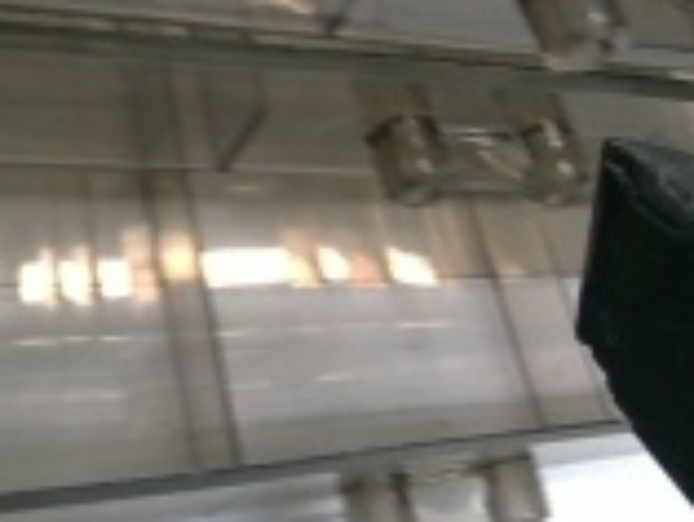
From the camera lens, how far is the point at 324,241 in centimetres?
19.1

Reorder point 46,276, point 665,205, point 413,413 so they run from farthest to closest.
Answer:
1. point 413,413
2. point 46,276
3. point 665,205

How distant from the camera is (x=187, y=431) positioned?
0.530 feet

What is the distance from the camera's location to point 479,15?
121 millimetres

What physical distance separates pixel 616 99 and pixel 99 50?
80mm

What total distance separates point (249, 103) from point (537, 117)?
0.047 meters

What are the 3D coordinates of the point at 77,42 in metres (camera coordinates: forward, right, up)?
(0.105, -0.031, 0.025)

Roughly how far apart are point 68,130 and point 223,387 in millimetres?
62

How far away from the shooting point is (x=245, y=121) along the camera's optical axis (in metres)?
0.130

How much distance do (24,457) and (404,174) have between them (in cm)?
7.3

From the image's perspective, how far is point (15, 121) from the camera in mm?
117

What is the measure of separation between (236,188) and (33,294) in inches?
1.83

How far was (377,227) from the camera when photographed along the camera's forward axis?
7.79 inches

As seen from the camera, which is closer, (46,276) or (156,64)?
(156,64)

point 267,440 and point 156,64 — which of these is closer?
point 156,64

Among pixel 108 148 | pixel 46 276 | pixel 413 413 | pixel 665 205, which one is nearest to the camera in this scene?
pixel 665 205

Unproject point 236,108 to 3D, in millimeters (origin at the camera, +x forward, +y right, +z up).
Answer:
(126, -15, 20)

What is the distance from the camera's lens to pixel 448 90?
0.441 feet

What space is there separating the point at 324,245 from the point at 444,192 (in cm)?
5.3

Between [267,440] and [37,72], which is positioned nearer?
[37,72]

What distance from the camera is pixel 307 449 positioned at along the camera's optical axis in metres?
0.171

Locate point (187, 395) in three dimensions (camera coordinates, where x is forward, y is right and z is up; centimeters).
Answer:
(16.4, -2.8, -2.3)

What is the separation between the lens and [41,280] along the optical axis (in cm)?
15.9
